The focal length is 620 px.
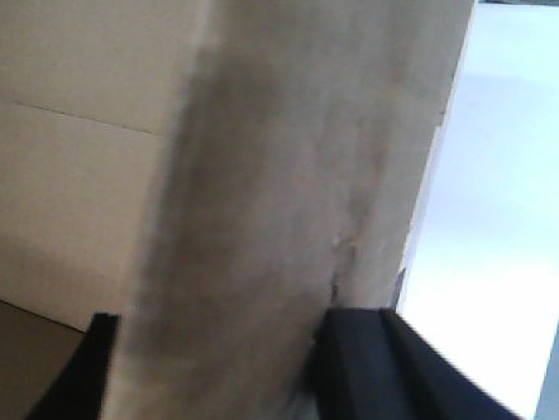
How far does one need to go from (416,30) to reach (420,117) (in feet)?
0.109

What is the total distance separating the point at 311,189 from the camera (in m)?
0.095

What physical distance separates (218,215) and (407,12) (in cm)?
7.9

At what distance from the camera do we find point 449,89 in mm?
212

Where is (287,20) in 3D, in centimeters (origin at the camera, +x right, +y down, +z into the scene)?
(0.1, -2.2, 7.3)

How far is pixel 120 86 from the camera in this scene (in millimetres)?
338

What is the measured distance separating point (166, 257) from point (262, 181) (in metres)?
0.019

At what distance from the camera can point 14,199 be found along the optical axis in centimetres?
36.9

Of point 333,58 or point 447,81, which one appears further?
point 447,81

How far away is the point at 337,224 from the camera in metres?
0.113

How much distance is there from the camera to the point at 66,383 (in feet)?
0.293

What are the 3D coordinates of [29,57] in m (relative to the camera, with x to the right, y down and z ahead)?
(-0.147, -0.090, 0.355)

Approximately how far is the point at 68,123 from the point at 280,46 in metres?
0.307

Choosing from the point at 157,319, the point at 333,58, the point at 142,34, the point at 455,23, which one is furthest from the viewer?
the point at 142,34

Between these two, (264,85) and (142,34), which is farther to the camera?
(142,34)

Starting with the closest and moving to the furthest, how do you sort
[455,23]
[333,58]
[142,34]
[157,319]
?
[157,319], [333,58], [455,23], [142,34]

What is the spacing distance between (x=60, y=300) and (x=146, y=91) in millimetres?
134

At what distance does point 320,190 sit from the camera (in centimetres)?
9.9

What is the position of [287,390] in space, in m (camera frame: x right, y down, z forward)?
(0.001, 0.028, 0.098)

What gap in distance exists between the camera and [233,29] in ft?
0.205

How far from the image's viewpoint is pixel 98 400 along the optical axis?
8.7cm

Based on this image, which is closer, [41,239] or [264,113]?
[264,113]

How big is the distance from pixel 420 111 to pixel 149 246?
0.119 meters
